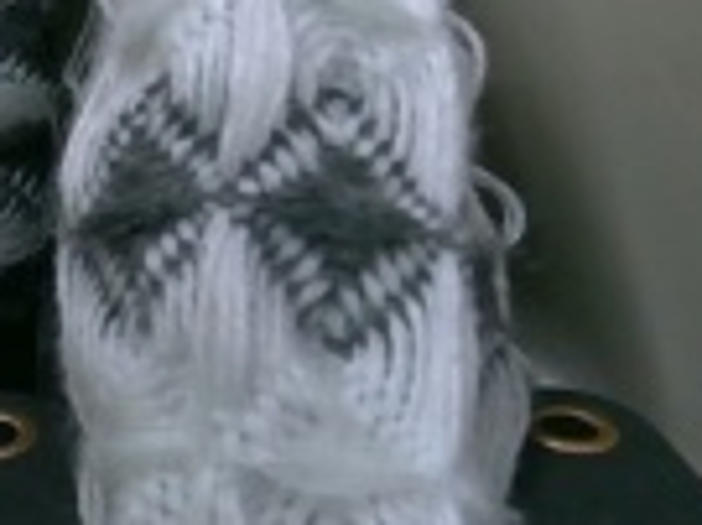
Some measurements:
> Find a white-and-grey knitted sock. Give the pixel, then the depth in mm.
column 257, row 262, 66 millimetres
